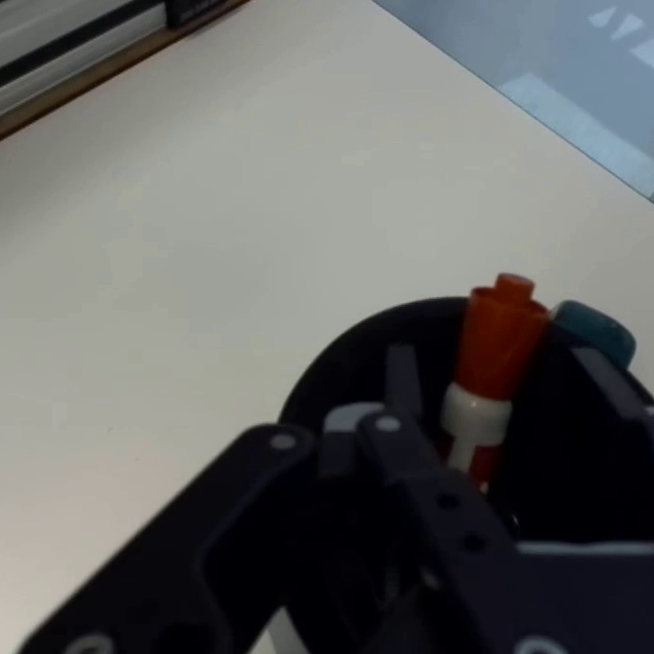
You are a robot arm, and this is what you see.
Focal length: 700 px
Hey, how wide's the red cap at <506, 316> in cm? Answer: 1.7 centimeters.
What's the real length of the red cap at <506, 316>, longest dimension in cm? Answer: 3.0 centimeters.
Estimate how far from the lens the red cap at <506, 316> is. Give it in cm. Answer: 16.2 centimeters.
